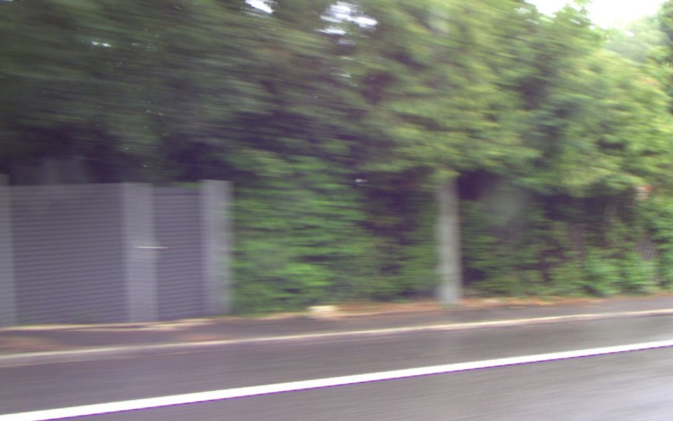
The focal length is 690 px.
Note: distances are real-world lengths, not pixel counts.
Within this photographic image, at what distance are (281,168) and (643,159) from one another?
8.06 meters

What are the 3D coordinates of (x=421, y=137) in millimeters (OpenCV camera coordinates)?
(1293, -1081, 10658)

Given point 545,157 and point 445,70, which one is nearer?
point 445,70

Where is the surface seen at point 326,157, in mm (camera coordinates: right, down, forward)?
(-173, -779, 10507)

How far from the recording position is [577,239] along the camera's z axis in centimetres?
1504

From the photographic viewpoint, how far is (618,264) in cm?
1567

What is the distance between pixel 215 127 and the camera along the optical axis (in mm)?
9897

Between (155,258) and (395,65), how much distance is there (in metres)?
4.39

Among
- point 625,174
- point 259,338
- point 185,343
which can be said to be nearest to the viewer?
point 185,343

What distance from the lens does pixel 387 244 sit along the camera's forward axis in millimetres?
11623

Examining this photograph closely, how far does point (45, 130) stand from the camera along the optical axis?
10.7m

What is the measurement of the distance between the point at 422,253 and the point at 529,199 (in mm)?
3166

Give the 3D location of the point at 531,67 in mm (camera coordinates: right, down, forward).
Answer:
(3394, -2395, 12278)

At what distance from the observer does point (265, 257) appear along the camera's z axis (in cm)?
1001

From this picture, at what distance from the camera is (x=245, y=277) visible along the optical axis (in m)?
9.90

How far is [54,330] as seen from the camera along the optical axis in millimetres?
7879

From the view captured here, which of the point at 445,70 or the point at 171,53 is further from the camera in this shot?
the point at 445,70

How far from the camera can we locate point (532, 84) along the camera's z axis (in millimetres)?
12284

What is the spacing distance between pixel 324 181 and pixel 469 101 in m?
2.79

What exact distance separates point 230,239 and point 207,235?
0.48m

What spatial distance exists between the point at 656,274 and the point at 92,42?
46.8 feet

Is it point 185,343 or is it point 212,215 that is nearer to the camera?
point 185,343

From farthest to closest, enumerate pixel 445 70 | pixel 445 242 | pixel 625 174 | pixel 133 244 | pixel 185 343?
1. pixel 625 174
2. pixel 445 242
3. pixel 445 70
4. pixel 133 244
5. pixel 185 343
